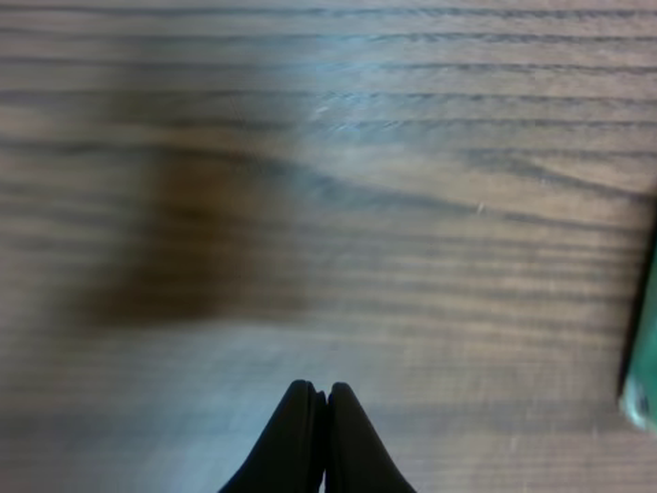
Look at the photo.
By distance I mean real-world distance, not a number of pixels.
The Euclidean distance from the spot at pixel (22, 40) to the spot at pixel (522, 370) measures 154 millimetres.
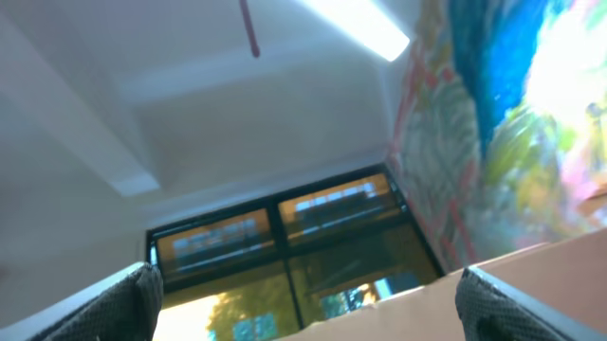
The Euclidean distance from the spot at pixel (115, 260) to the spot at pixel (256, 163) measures 1176 millimetres.
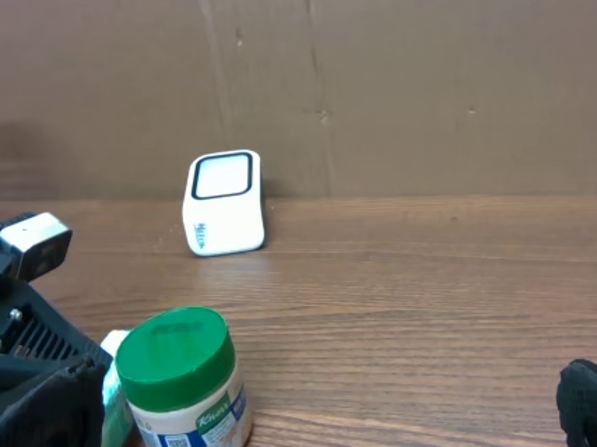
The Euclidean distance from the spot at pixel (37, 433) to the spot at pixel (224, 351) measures 193 millimetres.
